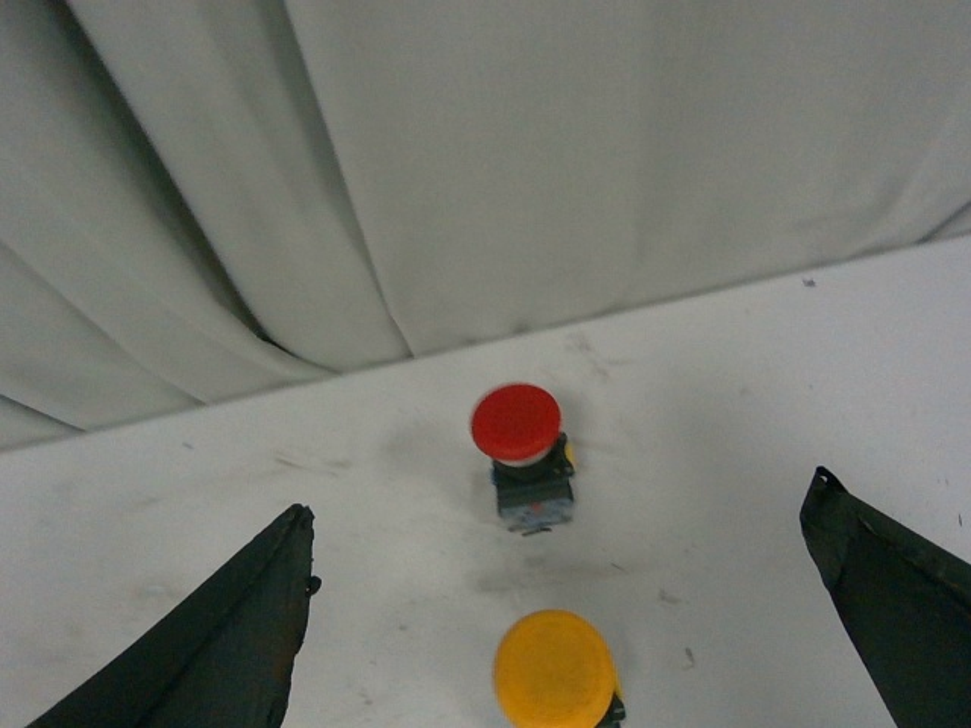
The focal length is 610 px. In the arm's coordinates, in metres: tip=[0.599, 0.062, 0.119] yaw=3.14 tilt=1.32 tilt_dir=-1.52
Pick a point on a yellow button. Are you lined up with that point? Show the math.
Yellow button: pixel (556, 665)
Going straight down, the gripper lands at: (588, 708)
Error right in the image: about -0.008 m
Error up in the image: about 0.013 m
Image right, in the arm's axes = (cos(yaw), sin(yaw)) = (cos(3.14), sin(3.14)) = (-1.000, 0.002)
Image up, in the arm's axes = (-sin(yaw), cos(yaw)) = (-0.002, -1.000)
Move = error right * image right + error up * image up = -0.008 * (-1.000, 0.002) + 0.013 * (-0.002, -1.000) = (0.008, -0.013) m
New position = tip + move = (0.599, 0.062) + (0.008, -0.013) = (0.607, 0.049) m
Distance to move = sqrt(0.008^2 + (-0.013)^2) = 0.015 m
Lined up (within 0.02 m)? 0.015 < 0.02, so yes
